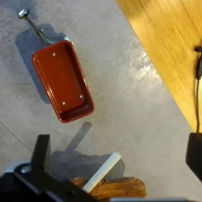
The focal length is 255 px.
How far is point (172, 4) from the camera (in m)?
0.97
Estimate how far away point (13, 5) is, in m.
0.30
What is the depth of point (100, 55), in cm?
33.8
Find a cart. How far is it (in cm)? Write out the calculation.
Pixel: (63, 79)
Edge pixels: (35, 69), (76, 55)
Size in the image = √((76 - 35)² + (69 - 55)²) = 43 px
Actual size ≈ 5.4 cm
Depth = focal length · actual size / size in the image = 255 · 5.4 / 43 = 32.0 cm
